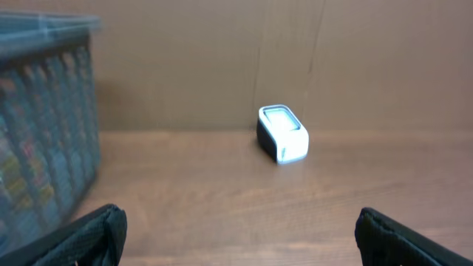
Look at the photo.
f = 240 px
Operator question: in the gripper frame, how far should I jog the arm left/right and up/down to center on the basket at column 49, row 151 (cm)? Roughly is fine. 22 centimetres to the left, then 7 centimetres down
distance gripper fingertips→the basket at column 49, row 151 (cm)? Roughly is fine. about 29 centimetres
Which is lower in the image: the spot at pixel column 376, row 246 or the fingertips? the spot at pixel column 376, row 246
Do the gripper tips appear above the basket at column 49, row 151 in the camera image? no
